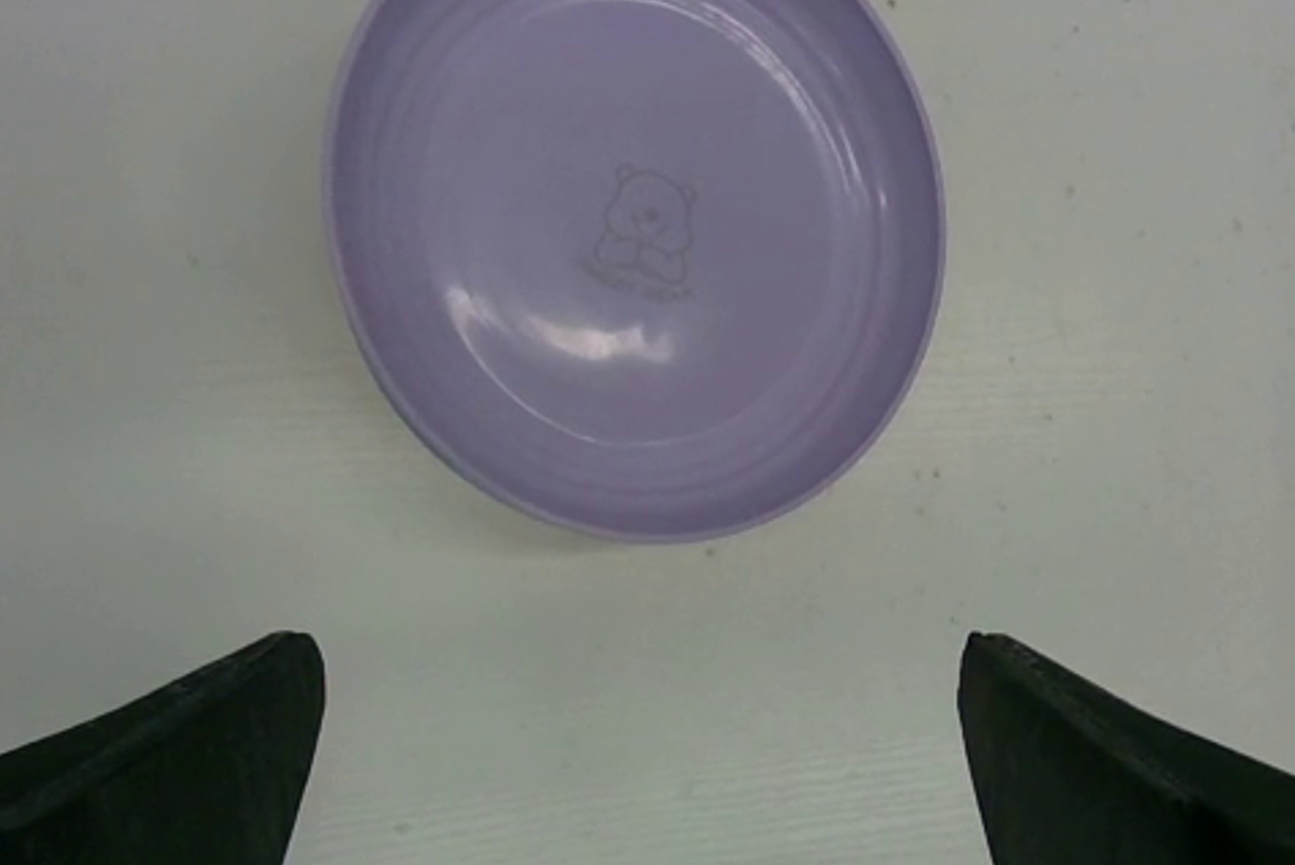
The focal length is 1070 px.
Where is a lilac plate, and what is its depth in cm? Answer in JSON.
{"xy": [639, 200], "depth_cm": 33.7}
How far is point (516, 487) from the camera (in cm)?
32.8
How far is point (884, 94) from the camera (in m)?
0.349
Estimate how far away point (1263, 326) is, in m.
0.431
